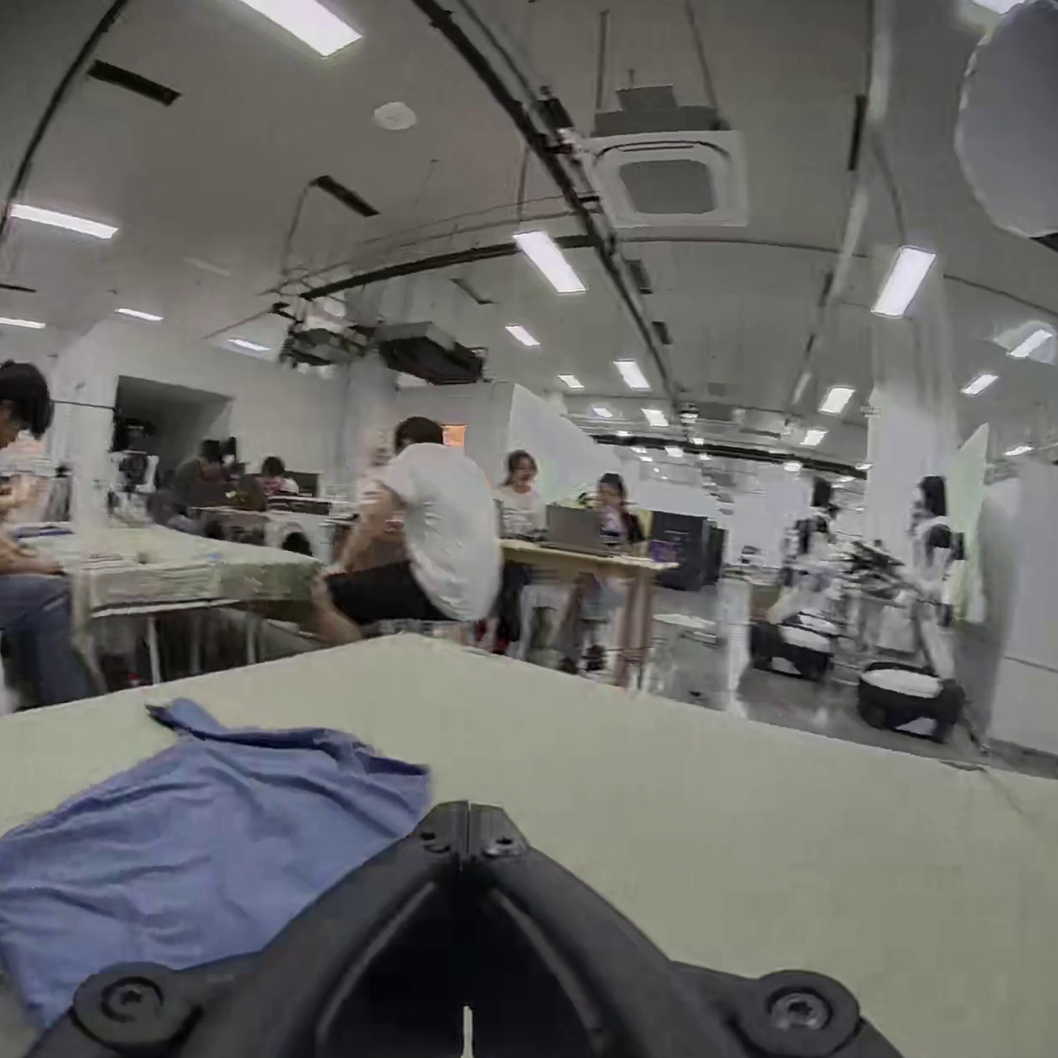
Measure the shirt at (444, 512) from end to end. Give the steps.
Actual span ≈ 68.9 cm
Endpoints: (421, 443), (480, 617)
Span in pixels = √((480 - 421)² + (617 - 443)²) = 184 px
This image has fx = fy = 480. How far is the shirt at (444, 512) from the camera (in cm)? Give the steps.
Depth = focal length × actual span / span in pixels = 480 × 68.9 / 184 = 179.7 cm
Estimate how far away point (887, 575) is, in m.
2.245
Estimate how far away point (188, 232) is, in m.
5.001
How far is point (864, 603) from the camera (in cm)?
302.9
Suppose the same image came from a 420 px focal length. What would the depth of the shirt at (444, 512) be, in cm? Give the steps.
Depth = focal length × actual span / span in pixels = 420 × 68.9 / 184 = 157.3 cm
